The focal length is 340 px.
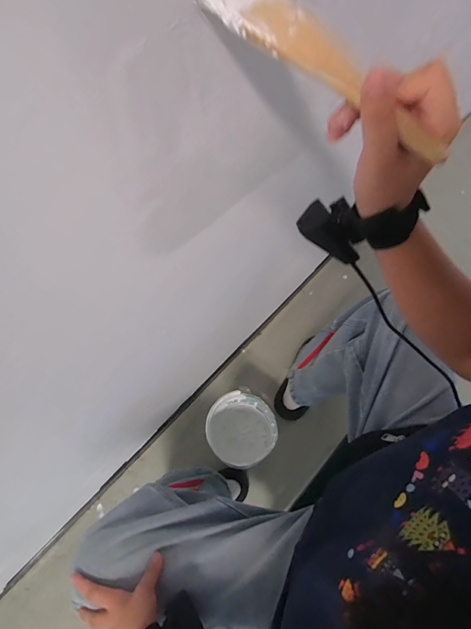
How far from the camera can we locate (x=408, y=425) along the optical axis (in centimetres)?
54.0

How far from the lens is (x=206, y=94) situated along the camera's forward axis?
0.30 metres

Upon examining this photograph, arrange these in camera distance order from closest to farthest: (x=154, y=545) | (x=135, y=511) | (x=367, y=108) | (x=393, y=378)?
(x=367, y=108) → (x=154, y=545) → (x=135, y=511) → (x=393, y=378)

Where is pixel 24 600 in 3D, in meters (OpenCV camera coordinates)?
(-0.481, 0.651, 0.773)

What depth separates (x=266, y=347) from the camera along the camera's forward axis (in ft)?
3.43

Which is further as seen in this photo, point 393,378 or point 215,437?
point 215,437

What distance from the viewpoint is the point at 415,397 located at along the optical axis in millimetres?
547

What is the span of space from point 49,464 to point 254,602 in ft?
2.62

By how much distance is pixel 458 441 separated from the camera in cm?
26.4

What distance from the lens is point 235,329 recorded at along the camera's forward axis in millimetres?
1033

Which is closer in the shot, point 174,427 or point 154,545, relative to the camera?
point 154,545

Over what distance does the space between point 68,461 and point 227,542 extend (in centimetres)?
77.5

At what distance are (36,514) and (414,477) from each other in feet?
3.21

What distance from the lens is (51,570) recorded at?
0.83 m

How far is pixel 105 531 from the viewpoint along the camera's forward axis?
0.48 metres

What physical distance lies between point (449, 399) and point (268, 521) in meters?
0.34

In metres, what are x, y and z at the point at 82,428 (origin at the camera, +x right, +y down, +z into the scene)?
(-0.512, 0.381, 1.135)

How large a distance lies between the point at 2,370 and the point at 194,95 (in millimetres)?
1097

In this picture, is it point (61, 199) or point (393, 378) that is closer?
point (393, 378)

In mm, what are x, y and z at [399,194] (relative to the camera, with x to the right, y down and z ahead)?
(119, -88, 247)

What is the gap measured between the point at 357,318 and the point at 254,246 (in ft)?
1.37

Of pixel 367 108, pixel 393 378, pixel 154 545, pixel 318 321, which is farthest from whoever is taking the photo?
pixel 318 321

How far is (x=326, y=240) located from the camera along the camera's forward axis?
317 millimetres
